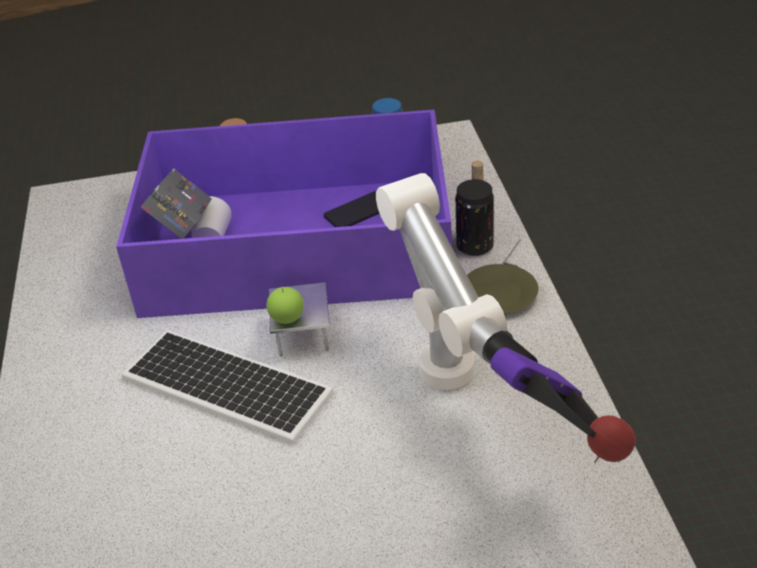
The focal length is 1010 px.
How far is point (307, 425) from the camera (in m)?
1.66
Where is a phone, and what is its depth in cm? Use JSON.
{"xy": [353, 211], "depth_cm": 211.5}
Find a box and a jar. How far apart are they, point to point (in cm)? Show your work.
Box: pixel (177, 203), depth ≈ 185.0 cm
Jar: pixel (474, 217), depth ≈ 192.2 cm
Difference in the image plane ≈ 55.1 cm
Depth difference = 192.2 - 185.0 = 7.2 cm
Total distance = √(difference in the image plane² + depth difference²) = √(55.1² + 7.2²) = 55.6 cm
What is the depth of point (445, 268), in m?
1.55
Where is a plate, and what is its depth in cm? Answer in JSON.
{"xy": [505, 285], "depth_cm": 190.6}
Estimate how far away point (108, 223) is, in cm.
216.3
